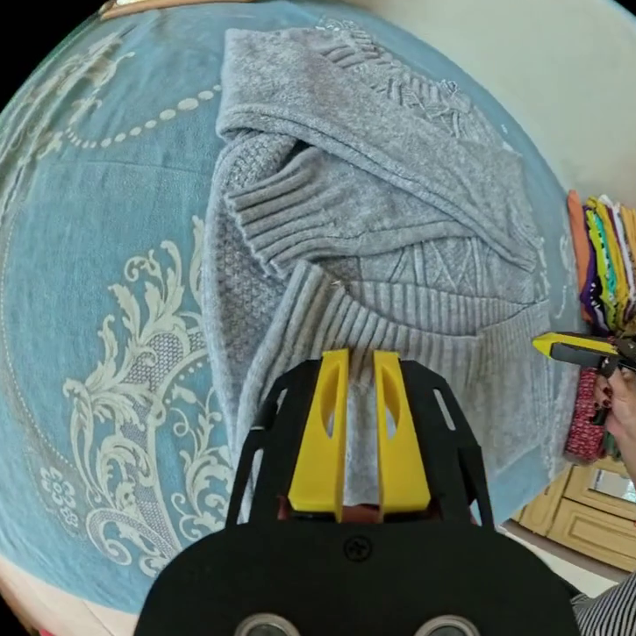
- depth reading for the gray sweater @ column 355, row 224: 23.2 cm
- est. distance the surface at column 169, row 203 to the surface at column 387, row 229: 21.2 cm
